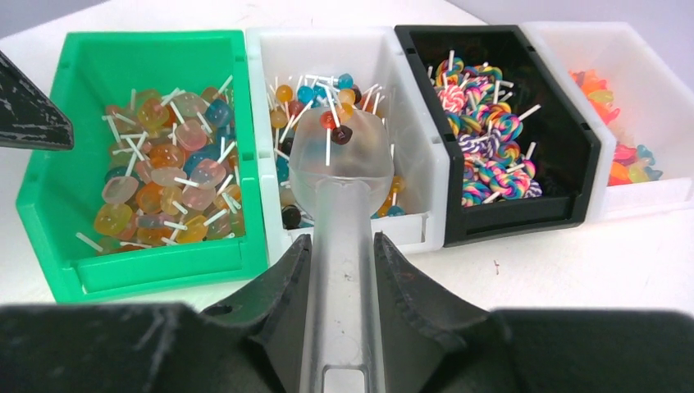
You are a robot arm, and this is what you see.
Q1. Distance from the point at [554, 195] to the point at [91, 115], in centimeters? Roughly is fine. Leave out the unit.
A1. 34

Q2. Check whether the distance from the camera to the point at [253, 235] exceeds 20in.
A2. No

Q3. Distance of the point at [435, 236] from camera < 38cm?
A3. Yes

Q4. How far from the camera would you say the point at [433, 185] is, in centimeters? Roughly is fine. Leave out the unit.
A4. 23

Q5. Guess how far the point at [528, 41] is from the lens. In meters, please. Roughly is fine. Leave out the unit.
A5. 0.31

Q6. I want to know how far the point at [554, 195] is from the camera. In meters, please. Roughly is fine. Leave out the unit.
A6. 0.27

